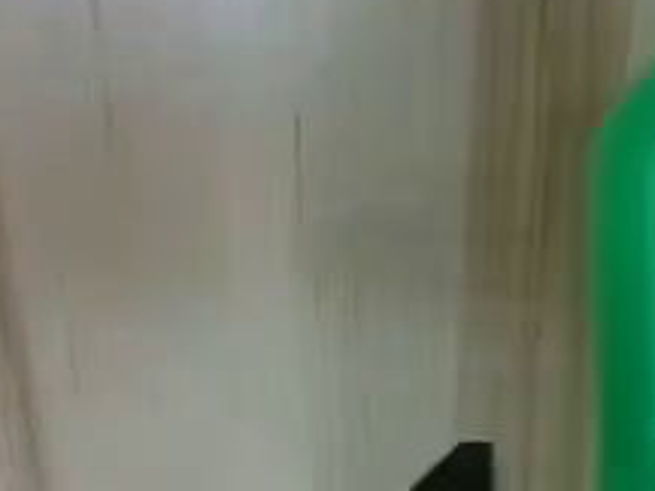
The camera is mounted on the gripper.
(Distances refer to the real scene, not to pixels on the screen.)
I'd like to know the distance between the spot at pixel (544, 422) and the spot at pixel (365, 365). 2.6 cm
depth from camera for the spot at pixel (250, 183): 12.7 cm
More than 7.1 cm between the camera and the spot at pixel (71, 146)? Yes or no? Yes
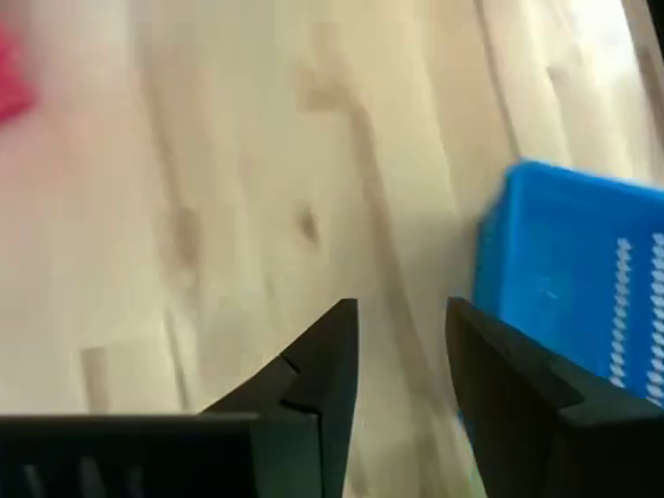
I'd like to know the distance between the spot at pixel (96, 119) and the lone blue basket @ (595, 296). 31.0 cm
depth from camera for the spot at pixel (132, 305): 24.5 cm
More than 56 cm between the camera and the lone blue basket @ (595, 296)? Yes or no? No
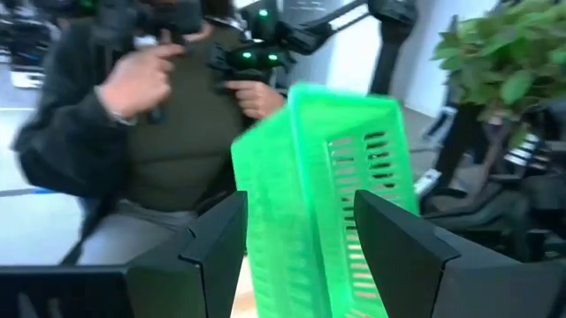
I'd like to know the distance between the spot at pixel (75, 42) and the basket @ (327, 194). 56.8 cm
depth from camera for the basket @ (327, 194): 19.8 cm
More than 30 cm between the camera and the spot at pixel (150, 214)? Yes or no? Yes
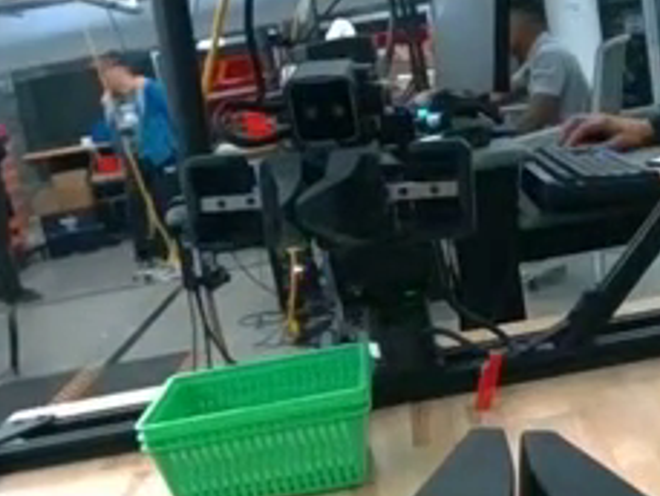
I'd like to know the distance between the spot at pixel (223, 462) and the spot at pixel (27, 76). 435.1 cm
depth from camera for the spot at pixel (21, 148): 464.2 cm
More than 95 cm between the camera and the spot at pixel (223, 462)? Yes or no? No
